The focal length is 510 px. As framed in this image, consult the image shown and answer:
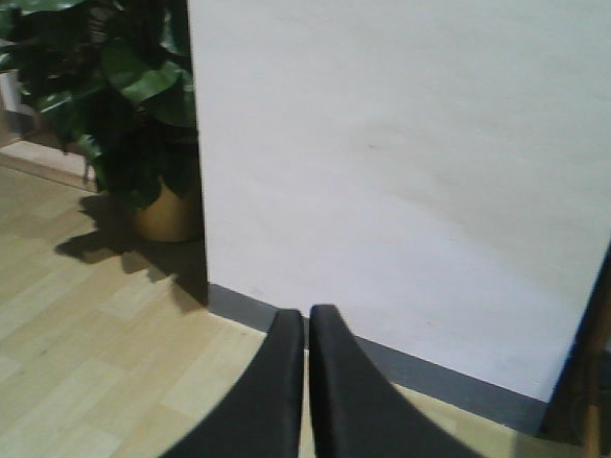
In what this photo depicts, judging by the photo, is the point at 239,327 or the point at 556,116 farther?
the point at 239,327

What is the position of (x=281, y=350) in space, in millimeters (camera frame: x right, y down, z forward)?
(-4, 22, 96)

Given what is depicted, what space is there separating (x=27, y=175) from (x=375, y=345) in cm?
173.4

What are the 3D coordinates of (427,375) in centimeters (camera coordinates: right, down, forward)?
(30.3, 36.4, 129.5)

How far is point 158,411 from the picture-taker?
1.23 m

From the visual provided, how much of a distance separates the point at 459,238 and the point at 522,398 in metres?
0.43

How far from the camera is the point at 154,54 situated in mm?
1339

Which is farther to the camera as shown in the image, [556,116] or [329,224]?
[329,224]

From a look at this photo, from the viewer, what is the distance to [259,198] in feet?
4.09

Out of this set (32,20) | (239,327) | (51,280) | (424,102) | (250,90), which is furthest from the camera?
(51,280)

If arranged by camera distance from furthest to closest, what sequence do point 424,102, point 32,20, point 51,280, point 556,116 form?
point 51,280 → point 32,20 → point 424,102 → point 556,116

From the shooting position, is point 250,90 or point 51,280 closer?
point 250,90

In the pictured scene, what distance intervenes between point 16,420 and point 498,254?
1124 millimetres

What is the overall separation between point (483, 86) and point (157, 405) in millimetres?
1007

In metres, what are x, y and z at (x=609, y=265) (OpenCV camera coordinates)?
(0.661, 0.079, 1.133)

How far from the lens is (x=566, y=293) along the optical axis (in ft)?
3.38

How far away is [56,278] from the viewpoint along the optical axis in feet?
5.39

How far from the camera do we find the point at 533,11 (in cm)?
81.8

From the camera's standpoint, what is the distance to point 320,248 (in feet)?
4.08

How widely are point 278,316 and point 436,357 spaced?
122.9 centimetres

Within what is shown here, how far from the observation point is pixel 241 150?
1.20 m

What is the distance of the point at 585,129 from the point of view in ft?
2.86

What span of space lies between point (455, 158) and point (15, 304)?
1.31m
